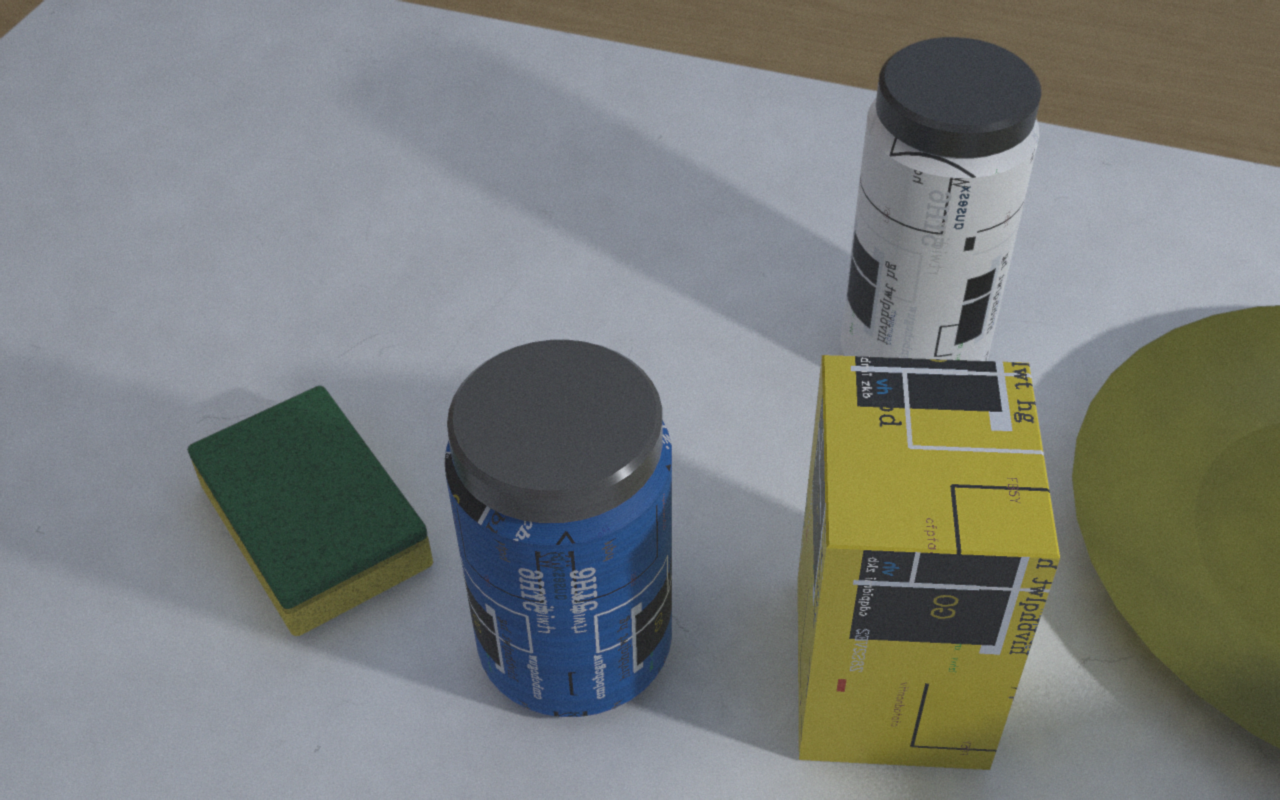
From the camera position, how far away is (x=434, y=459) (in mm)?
595

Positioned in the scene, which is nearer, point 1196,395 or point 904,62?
point 904,62

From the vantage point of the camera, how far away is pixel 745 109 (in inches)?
29.66

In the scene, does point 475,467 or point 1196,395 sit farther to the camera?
point 1196,395

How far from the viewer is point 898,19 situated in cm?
189.7

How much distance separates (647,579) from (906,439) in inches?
3.78

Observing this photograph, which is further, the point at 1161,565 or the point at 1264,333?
the point at 1264,333

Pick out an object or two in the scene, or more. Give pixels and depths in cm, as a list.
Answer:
- sponge (311,509): 54.7 cm

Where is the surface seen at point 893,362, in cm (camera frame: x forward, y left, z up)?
(45.7, -8.0, 1.2)

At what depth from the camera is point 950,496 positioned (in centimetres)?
42.0

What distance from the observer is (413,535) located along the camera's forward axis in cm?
53.8

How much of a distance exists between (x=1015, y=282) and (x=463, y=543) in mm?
319

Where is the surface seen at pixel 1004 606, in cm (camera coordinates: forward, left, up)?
(42.4, -10.7, -6.1)

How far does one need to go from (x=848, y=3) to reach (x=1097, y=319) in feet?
4.508

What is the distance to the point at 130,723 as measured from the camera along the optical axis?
1.687 ft

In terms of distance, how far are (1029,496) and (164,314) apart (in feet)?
1.346

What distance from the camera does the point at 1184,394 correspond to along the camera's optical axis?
59.5cm

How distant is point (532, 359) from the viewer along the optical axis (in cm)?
45.7
